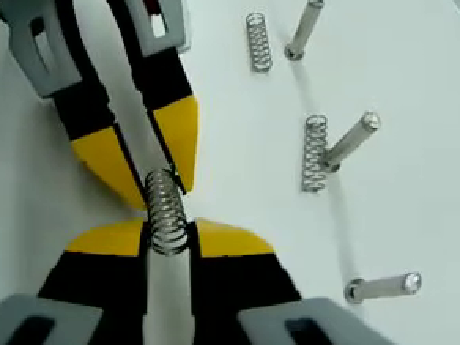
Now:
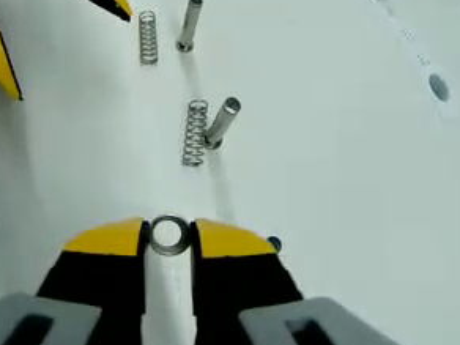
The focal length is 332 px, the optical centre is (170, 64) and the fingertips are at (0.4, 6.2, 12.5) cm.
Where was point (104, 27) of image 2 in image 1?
[210, 30]
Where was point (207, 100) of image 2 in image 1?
[325, 115]
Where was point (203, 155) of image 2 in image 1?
[324, 180]
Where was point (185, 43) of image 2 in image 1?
[295, 50]
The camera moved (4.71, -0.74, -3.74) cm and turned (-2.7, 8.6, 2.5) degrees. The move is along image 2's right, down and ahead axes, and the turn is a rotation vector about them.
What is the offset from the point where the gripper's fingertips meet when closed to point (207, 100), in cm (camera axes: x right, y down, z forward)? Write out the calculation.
In image 1: (325, 115)
Lens distortion: too large to triangulate
Depth ≈ 27.3 cm
Right of the camera = (x − centre x) × depth / focal length = (207 − 170) × 27.3 / 332 = 3.0 cm
Down from the camera = (y − centre y) × depth / focal length = (100 − 64) × 27.3 / 332 = 3.0 cm
Offset = (right, down, depth) − fingertips = (3.0, 3.0, 27.3) − (0.4, 6.2, 12.5) = (2.6, -3.2, 14.8) cm
Between the fingers? no
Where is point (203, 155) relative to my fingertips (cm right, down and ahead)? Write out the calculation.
In image 1: (324, 180)
Lens distortion: too large to triangulate
Depth ≈ 24.4 cm
Right of the camera ≈ 2.5 cm
Down from the camera ≈ 6.9 cm
Offset = (right, down, depth) − fingertips = (2.5, 6.9, 24.4) − (0.4, 6.2, 12.5) = (2.1, 0.7, 11.9) cm
Between the fingers? no
